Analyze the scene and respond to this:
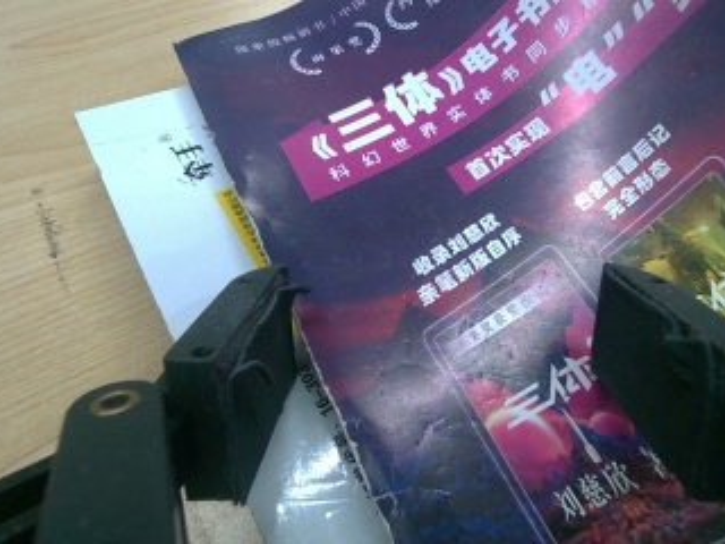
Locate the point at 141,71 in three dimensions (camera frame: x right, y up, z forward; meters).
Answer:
(-0.083, 0.076, 0.191)

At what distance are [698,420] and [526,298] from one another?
0.055 meters

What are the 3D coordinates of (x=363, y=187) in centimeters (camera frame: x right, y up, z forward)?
(0.1, 2.3, 13.1)

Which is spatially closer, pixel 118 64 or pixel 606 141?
pixel 606 141

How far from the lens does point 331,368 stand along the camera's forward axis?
96 millimetres

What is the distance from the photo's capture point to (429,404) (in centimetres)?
10.3

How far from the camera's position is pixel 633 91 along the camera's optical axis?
0.440 ft

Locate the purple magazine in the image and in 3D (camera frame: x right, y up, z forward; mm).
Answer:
(544, 227), at (47, 11, 123)

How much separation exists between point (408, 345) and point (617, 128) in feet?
0.281

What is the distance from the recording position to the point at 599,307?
0.087 metres

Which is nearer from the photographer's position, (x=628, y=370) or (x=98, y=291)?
(x=628, y=370)

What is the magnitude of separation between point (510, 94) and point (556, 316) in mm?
74

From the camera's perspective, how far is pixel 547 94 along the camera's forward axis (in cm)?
14.2

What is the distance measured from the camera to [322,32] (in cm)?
16.2

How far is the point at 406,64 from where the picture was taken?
154mm

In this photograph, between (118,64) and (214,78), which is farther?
(118,64)

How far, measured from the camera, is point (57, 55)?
7.65 inches

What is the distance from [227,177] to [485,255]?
71mm
